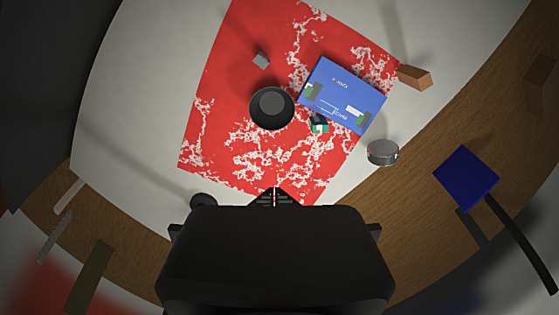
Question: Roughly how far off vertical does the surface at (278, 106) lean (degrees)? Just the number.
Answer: 88

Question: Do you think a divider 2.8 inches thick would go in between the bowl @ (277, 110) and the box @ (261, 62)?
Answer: no

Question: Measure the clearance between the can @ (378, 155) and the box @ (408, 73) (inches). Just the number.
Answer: 6.0

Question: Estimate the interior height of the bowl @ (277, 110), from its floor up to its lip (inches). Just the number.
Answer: 1.8

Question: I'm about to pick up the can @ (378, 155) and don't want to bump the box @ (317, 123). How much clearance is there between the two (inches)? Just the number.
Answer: 4.9

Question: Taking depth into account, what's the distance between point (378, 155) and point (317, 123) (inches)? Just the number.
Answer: 6.7

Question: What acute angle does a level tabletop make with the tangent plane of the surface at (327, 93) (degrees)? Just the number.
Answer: 0

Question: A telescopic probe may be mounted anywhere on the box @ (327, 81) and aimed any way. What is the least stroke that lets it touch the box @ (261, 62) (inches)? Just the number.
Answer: 3.6

